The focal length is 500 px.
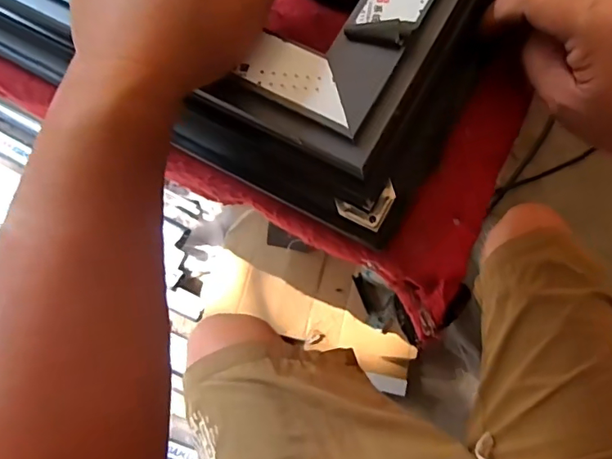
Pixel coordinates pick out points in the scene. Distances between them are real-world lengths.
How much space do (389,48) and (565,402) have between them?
1.317 ft

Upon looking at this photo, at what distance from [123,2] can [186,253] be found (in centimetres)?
97.3

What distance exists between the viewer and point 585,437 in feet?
1.496

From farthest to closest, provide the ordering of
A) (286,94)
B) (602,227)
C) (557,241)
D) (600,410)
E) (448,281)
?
1. (602,227)
2. (557,241)
3. (600,410)
4. (448,281)
5. (286,94)

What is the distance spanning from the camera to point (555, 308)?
50.6 centimetres

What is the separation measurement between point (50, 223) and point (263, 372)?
0.388 meters

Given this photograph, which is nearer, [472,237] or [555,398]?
[472,237]

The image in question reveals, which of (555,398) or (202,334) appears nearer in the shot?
(555,398)

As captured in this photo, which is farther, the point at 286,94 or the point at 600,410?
the point at 600,410

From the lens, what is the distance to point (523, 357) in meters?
0.518

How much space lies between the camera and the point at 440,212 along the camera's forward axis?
0.308 m

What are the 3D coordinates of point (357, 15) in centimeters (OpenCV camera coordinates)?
(3.0, -12.0, 27.7)

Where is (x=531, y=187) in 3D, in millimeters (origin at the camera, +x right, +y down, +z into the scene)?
(539, -99, 1141)

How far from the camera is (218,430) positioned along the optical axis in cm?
55.3

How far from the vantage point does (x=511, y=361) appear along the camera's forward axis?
530mm

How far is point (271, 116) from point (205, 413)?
0.396 metres

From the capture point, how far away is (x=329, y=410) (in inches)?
21.95

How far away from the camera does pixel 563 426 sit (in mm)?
471

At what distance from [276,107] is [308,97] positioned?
19 mm

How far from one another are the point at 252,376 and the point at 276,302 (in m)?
0.550

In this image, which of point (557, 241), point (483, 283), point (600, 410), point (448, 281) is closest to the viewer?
point (448, 281)

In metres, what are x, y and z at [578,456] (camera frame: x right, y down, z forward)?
(0.256, 0.214, 0.455)

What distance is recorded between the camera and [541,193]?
1.136 m
